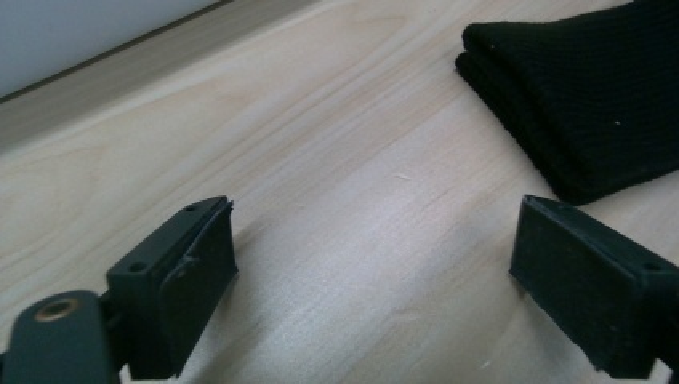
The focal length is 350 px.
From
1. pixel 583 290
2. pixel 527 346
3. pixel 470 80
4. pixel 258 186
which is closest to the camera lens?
pixel 583 290

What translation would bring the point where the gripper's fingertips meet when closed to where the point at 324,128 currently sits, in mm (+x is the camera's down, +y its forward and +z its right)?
(-30, 12, -15)

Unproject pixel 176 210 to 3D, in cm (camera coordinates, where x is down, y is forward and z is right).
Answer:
(0.6, 11.0, -5.1)

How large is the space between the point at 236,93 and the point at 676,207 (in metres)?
0.16

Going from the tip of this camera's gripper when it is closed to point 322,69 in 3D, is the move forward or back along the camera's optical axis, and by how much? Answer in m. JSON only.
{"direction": "forward", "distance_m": 0.026}

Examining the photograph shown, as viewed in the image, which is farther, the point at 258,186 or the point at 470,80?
the point at 470,80

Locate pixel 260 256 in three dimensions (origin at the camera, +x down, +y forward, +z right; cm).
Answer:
(1.9, 10.3, -2.4)

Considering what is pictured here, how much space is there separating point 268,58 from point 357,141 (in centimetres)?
5.5

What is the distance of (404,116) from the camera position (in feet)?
0.42

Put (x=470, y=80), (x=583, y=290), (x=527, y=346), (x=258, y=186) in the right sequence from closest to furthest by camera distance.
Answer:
(x=583, y=290)
(x=527, y=346)
(x=258, y=186)
(x=470, y=80)

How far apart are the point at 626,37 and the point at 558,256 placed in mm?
115

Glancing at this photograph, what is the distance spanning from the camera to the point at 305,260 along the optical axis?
103 millimetres

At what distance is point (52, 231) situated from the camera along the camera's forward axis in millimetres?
105

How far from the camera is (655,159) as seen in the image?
0.366 ft

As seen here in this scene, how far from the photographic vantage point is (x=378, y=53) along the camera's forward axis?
145 mm

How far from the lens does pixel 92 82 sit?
0.14 meters

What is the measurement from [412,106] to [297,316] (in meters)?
0.09

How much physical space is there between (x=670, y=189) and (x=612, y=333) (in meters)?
0.08

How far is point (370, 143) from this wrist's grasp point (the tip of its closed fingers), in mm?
26

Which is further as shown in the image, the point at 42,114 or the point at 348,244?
the point at 42,114

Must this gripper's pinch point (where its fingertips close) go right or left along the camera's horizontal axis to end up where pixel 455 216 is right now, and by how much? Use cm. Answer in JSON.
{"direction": "right", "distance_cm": 2.7}

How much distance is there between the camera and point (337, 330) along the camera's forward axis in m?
0.09

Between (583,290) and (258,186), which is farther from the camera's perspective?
(258,186)

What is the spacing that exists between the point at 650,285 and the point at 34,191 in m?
0.16

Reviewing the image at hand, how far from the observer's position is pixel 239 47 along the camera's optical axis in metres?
0.14

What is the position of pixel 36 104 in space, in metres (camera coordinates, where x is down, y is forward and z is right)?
(-0.033, 0.129, -0.114)

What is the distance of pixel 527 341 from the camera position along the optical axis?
3.65 inches
